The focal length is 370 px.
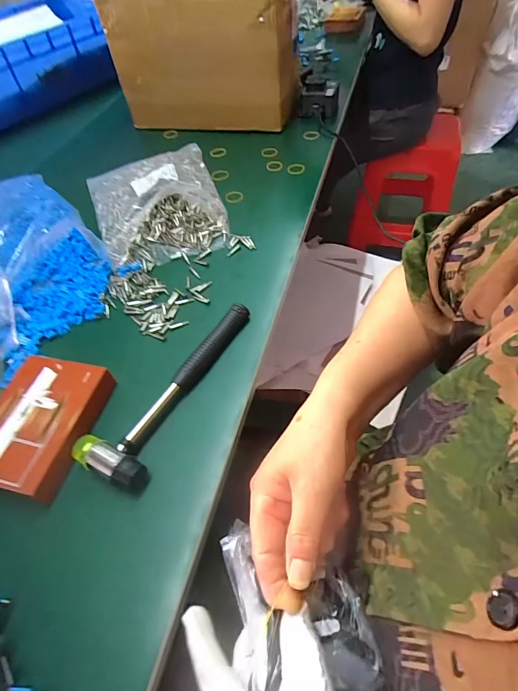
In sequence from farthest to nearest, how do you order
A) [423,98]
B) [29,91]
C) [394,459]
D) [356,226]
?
[356,226] → [423,98] → [29,91] → [394,459]

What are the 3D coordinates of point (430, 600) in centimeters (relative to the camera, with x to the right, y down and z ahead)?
(9.5, 14.2, 20.8)

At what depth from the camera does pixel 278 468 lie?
0.272 metres

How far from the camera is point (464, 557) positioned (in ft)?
0.678

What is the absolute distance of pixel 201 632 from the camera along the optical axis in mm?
276

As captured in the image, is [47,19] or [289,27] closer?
[289,27]

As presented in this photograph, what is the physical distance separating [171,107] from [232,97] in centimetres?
13.2

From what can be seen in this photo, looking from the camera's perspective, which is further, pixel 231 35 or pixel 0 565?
pixel 231 35

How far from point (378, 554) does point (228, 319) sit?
291mm

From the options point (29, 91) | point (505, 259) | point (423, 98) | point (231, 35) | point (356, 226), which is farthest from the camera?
point (356, 226)

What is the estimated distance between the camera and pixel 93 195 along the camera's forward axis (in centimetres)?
67.7

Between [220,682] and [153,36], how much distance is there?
935mm

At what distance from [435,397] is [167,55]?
80.5cm

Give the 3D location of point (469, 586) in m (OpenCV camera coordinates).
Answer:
(0.112, 0.128, 0.198)

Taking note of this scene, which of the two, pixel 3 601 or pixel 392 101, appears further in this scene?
pixel 392 101

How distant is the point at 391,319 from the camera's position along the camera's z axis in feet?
1.164

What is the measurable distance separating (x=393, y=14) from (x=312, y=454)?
1233 mm

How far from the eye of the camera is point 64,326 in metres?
0.488

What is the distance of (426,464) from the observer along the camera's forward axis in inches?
9.61

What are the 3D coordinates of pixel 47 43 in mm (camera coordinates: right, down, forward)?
(-513, -734, 908)

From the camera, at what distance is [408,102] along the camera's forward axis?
112.7 centimetres

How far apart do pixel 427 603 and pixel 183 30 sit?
89.8cm

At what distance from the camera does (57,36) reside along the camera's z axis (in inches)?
36.22
